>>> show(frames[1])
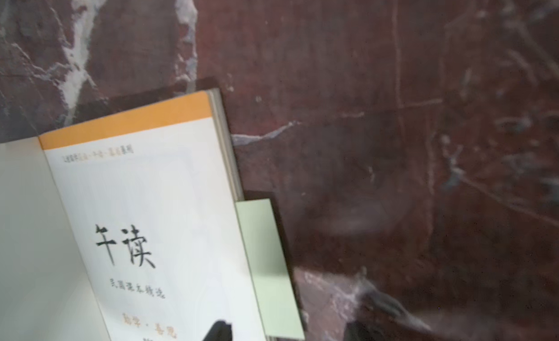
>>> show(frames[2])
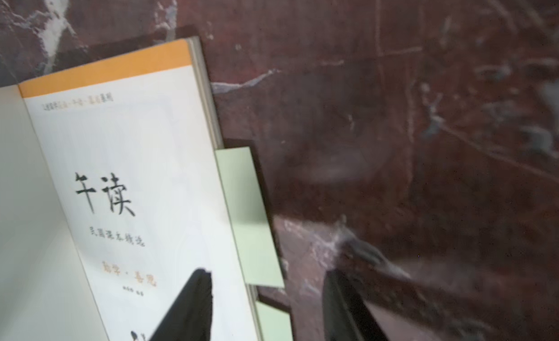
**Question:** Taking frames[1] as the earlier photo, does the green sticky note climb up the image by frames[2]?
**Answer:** yes

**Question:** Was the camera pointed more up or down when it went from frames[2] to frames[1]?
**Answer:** up

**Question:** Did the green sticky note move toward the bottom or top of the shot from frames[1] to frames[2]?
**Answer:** top

